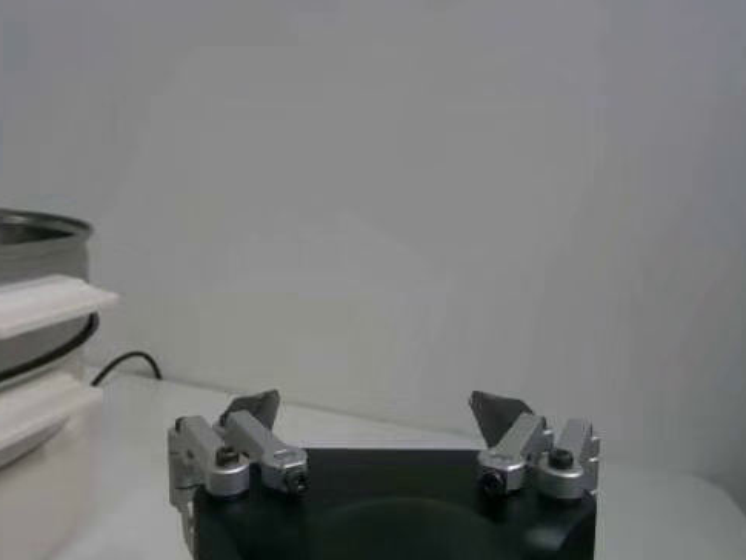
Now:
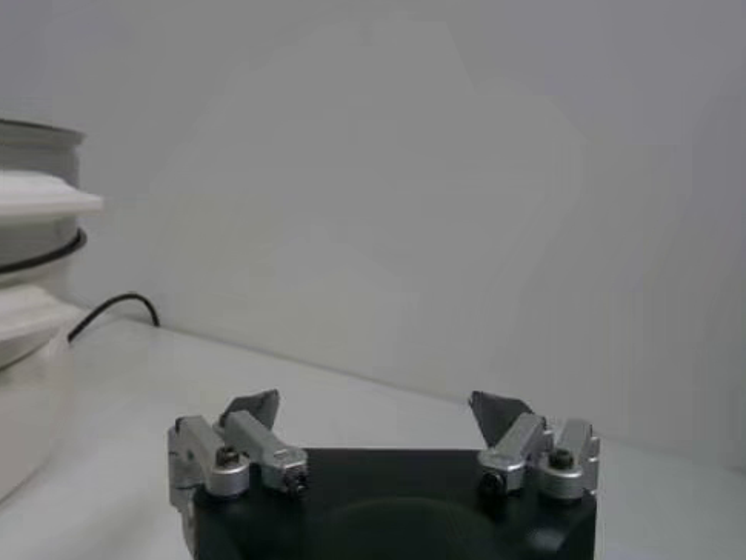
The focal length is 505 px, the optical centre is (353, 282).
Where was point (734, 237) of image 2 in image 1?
[679, 268]
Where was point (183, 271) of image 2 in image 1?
[182, 325]
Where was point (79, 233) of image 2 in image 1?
[92, 315]
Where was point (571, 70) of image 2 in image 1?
[523, 128]
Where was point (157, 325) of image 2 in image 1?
[159, 378]
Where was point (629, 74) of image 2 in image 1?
[574, 130]
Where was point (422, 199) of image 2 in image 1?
[399, 248]
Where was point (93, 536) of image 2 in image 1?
out of view
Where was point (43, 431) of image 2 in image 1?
[71, 497]
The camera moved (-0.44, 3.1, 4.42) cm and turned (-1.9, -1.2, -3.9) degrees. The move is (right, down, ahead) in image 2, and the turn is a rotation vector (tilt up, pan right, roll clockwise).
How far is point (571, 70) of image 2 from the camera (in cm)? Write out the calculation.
Same point in image 1: (523, 128)
Lens distortion: small
Corrected for the turn = (523, 128) rotated by (1.9, 1.2, 3.9) degrees = (548, 121)
Disparity in y = 121 - 70 = 51 px
Pixels from centre = 121 - 282 = -161 px
Depth = (focal length * move down - pixels from centre * move ahead) / disparity = (505 * 3.1 - (-161) * 4.42) / 51 = (1565.5 - (-711.62)) / 51 = 2277.12 / 51 = 44.6 cm
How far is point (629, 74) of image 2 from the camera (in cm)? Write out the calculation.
Same point in image 1: (574, 130)
Lens distortion: small
Corrected for the turn = (574, 130) rotated by (1.9, 1.2, 3.9) degrees = (600, 126)
Disparity in y = 126 - 74 = 52 px
Pixels from centre = 126 - 282 = -156 px
Depth = (focal length * move down - pixels from centre * move ahead) / disparity = (505 * 3.1 - (-156) * 4.42) / 52 = (1565.5 - (-689.52)) / 52 = 2255.02 / 52 = 43.4 cm
